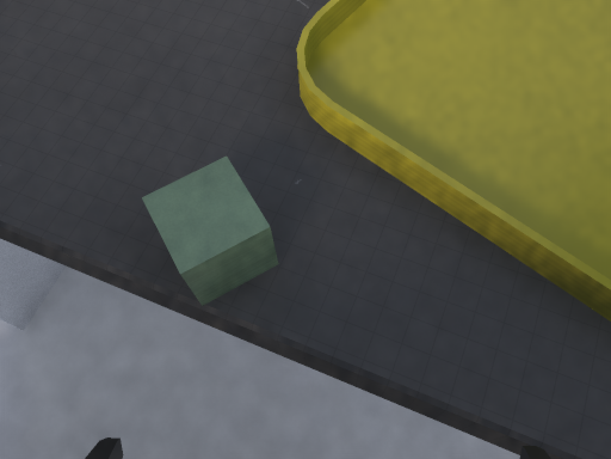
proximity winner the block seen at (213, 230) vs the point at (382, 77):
the block seen at (213, 230)
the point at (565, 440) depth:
177 mm
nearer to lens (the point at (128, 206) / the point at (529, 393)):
the point at (529, 393)
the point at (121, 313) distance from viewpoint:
1112 mm
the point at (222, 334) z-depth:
1084 mm
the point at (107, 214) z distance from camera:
222 mm
